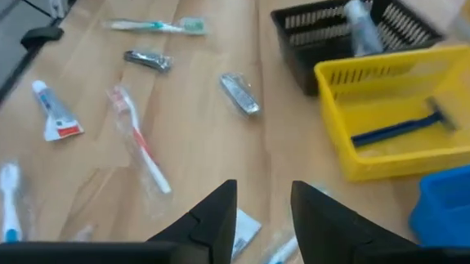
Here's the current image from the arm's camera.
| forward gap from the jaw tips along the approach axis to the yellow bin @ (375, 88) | 7.2 inches |
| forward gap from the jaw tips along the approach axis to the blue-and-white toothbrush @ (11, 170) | 5.3 inches |
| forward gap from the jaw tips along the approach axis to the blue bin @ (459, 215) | 3.4 inches |
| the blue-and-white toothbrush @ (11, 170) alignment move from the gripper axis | Left: 9.3 inches, then down: 2.2 inches |
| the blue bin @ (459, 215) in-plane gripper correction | Right: 6.5 inches, then down: 2.9 inches |
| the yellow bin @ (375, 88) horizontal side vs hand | Right |
